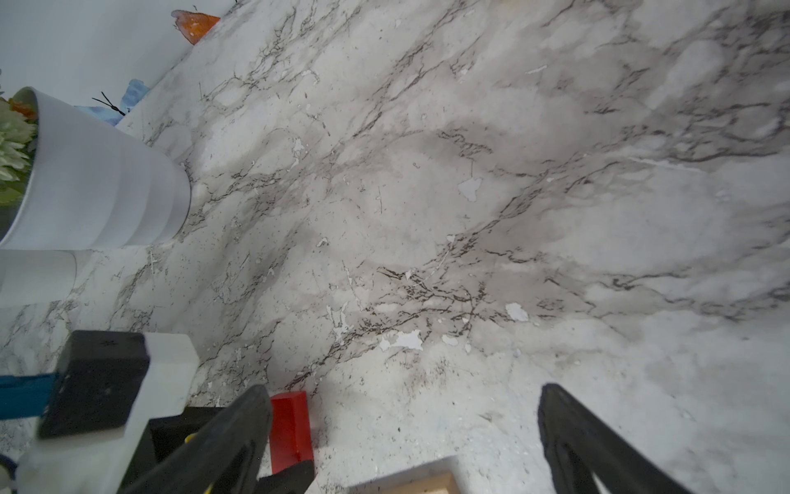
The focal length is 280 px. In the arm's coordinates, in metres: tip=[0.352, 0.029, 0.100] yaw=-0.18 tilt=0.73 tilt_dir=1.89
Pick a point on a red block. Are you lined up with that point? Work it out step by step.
Red block: pixel (289, 443)
Where the gripper would land if lowered straight down: (455, 351)
Offset right in the image: about -0.118 m
Offset up in the image: about -0.066 m
Image right, in the arm's axes = (cos(yaw), sin(yaw)) = (cos(-0.18), sin(-0.18)) = (0.984, -0.179)
Image up, in the arm's axes = (-sin(yaw), cos(yaw)) = (0.179, 0.984)
Move = offset right * image right + offset up * image up = -0.118 * (0.984, -0.179) + (-0.066) * (0.179, 0.984) = (-0.128, -0.044) m
New position = tip + move = (0.352, 0.029) + (-0.128, -0.044) = (0.224, -0.015) m
Length of the move = sqrt((-0.128)^2 + (-0.044)^2) = 0.135 m
Lined up (within 0.02 m)? 0.135 >= 0.02, so no
